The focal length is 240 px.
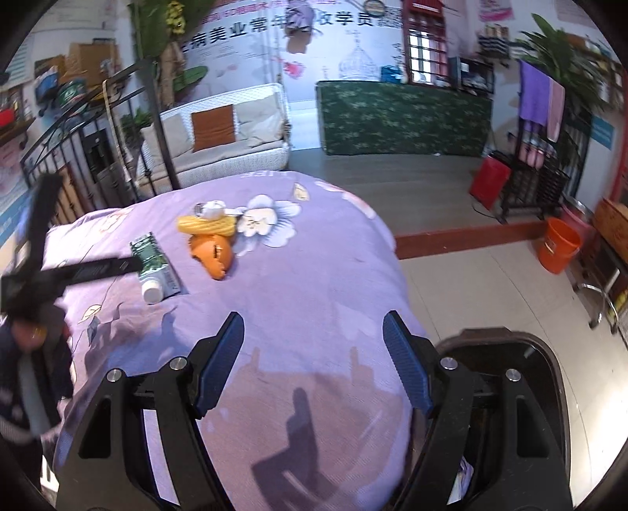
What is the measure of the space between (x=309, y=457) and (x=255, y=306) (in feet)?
0.51

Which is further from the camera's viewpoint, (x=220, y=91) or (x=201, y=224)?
(x=220, y=91)

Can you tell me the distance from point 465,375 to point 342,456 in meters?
0.12

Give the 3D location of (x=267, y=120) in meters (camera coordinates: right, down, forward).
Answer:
(-0.328, -0.917, 1.431)

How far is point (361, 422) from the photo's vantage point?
0.457 feet

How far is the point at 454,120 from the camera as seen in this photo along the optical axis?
1.88 m

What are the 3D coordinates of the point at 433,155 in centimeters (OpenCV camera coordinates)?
(118.9, -102.0, 209.3)

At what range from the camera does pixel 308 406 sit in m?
0.15

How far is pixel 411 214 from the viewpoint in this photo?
49.83 inches

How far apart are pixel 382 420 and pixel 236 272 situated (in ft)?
0.76

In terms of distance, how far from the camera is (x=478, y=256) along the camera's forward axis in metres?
1.14

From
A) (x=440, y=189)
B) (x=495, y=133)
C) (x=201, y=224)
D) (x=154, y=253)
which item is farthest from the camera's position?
(x=495, y=133)

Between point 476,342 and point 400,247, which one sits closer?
point 476,342

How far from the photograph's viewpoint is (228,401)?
0.508ft

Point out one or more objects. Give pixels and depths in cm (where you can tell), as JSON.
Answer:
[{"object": "sleeve", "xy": [35, 374]}, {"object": "white sofa", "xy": [225, 164], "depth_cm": 129.6}, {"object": "dark trash bin", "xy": [550, 374]}, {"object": "orange bucket", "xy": [557, 246]}, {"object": "green counter", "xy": [404, 118], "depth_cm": 190.0}, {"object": "iron railing", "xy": [98, 157]}]

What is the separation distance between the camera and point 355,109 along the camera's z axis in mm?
1871

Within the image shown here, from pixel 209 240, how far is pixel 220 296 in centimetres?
9.7

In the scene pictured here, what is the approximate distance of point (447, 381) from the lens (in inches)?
2.54
